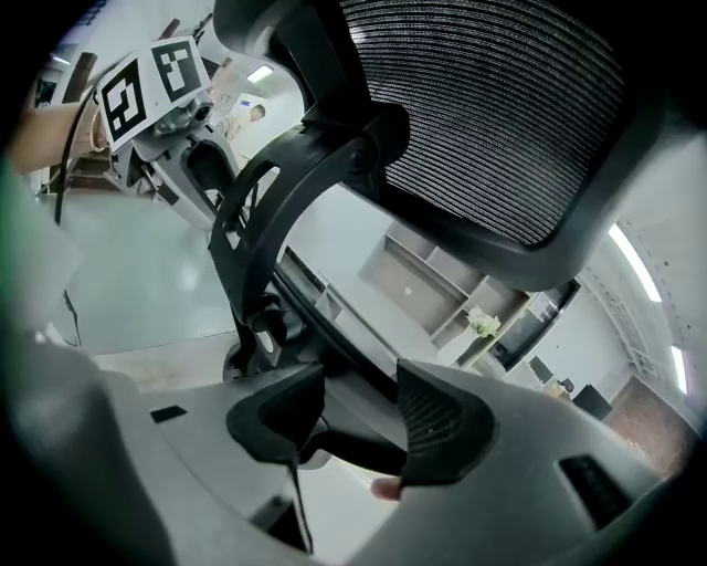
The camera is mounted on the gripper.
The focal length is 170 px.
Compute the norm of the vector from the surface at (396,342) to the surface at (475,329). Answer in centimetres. I get 39.4 centimetres.
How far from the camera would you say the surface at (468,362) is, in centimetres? 82.5 centimetres from the camera.
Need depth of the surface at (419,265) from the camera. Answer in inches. Around 39.9 inches.
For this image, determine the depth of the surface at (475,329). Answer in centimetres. Its depth is about 68.5 centimetres.
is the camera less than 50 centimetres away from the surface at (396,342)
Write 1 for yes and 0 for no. 0
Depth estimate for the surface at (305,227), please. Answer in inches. 62.0 inches.
